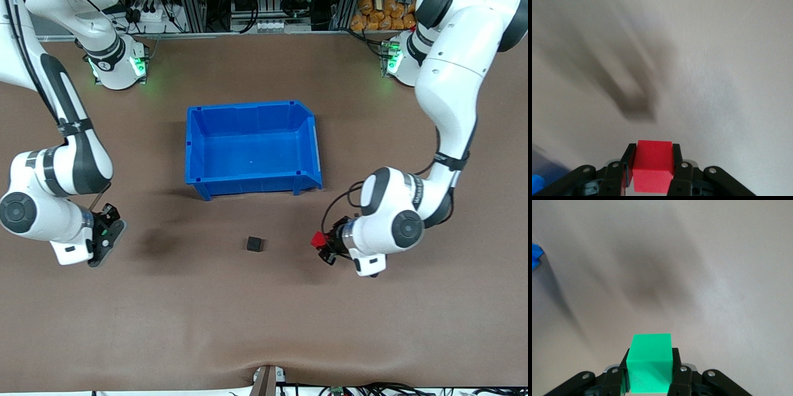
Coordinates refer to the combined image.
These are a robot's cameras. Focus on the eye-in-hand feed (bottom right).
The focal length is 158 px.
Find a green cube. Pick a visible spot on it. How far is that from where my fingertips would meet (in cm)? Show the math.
Where the fingertips would meet: pixel (653, 356), depth ~ 16.4 cm
Green cube: pixel (650, 363), depth ~ 11.2 cm
Forward = object depth - fingertip depth = 11.2 - 16.4 = -5.2 cm
Right of the fingertips ~ 0.2 cm
Down from the fingertips ~ -1.4 cm
Total distance = sqrt(forward**2 + right**2 + down**2) = sqrt((-5.2)**2 + 0.2**2 + (-1.4)**2) = 5.4 cm
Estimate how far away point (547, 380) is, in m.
0.329
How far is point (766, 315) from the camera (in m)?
0.239
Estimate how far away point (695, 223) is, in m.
0.232
